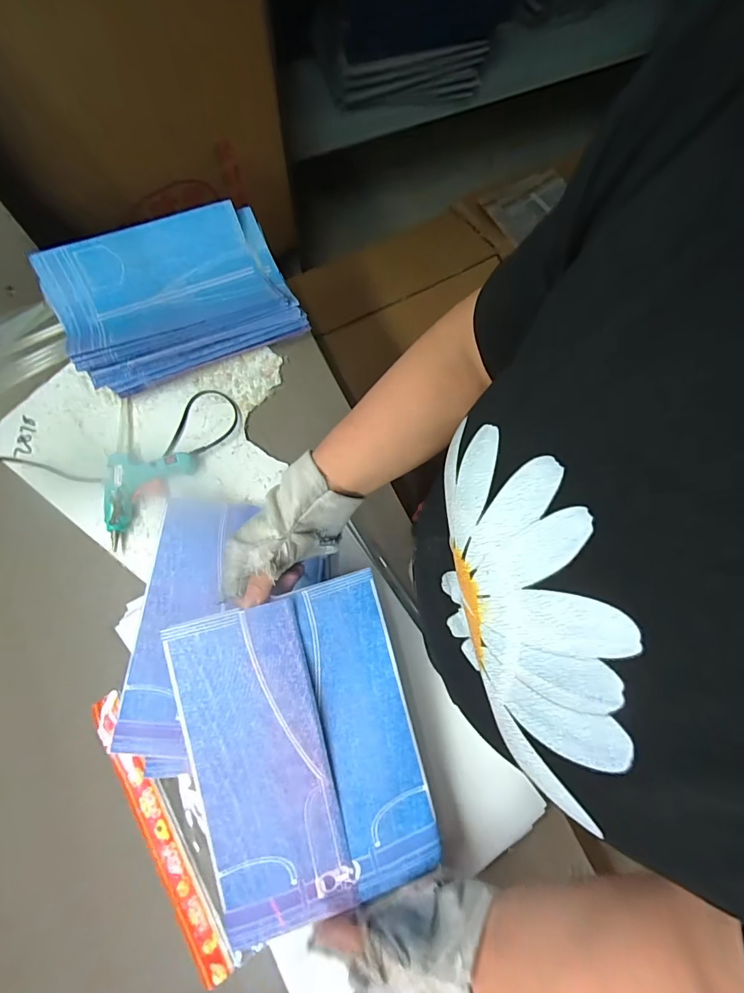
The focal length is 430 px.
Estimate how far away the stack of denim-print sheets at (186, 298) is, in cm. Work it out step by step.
Opposite edges: (64, 333), (273, 256)
Actual size ~ 31.6 cm
Apparent size = sqrt((273 - 64)**2 + (333 - 256)**2) = 223 px
Depth = focal length * actual size / apparent size = 430 * 31.6 / 223 = 60.9 cm
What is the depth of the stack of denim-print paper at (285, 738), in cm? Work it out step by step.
Opposite edges: (263, 605), (341, 910)
Actual size ~ 29.0 cm
Apparent size = sqrt((341 - 263)**2 + (910 - 605)**2) = 315 px
Depth = focal length * actual size / apparent size = 430 * 29.0 / 315 = 39.6 cm
